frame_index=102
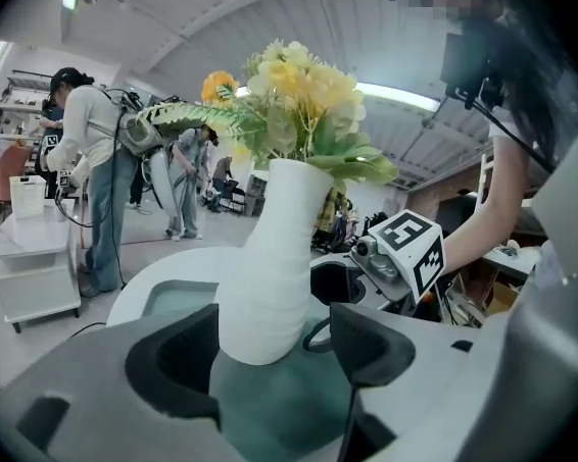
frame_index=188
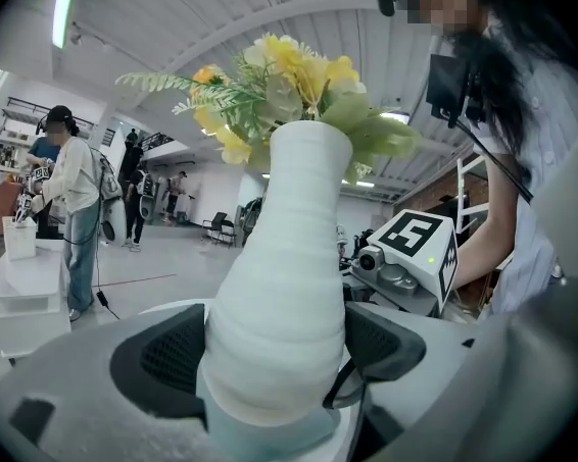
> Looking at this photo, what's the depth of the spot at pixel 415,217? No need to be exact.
14 centimetres
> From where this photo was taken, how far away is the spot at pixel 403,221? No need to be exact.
15 centimetres
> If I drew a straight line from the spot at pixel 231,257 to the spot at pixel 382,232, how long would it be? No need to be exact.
348 centimetres
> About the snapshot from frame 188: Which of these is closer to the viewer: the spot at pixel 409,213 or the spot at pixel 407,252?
The spot at pixel 407,252
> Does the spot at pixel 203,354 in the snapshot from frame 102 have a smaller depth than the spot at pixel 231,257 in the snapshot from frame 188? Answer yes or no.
Yes
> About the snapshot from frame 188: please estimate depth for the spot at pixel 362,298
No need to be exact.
15 centimetres
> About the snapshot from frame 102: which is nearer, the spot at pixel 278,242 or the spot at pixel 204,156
The spot at pixel 278,242
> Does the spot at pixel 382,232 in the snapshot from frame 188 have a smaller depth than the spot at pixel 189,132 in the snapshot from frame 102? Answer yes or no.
Yes
